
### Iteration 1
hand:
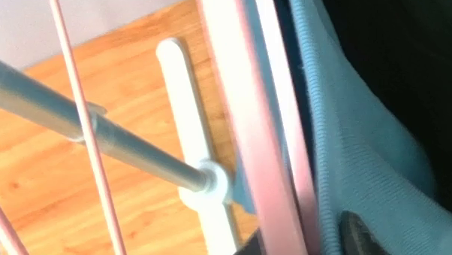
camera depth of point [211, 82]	610 mm
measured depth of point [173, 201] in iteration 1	585 mm

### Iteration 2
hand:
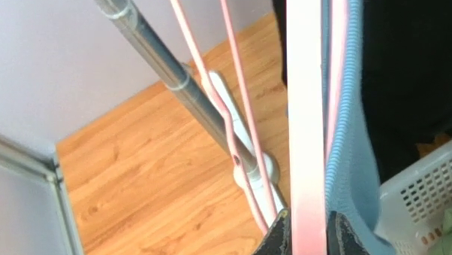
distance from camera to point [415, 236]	546 mm
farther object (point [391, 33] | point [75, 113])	point [75, 113]
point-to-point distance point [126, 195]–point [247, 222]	207 mm
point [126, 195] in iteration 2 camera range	770 mm
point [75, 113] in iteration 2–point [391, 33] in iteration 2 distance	574 mm
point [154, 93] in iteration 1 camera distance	635 mm
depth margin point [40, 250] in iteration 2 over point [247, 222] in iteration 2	108 mm
